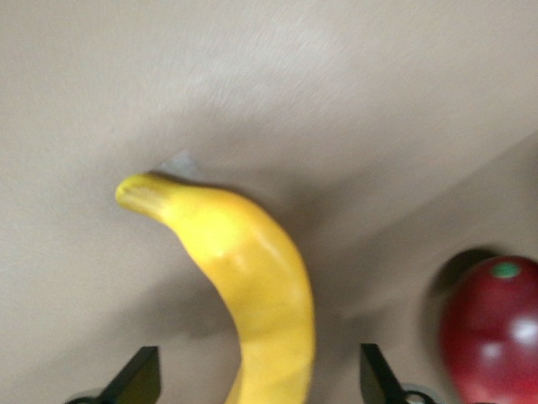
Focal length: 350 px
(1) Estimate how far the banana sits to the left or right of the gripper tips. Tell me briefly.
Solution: Roughly 0.006 metres to the left for the banana.
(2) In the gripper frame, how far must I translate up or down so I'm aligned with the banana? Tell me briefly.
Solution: About 0.052 metres up.
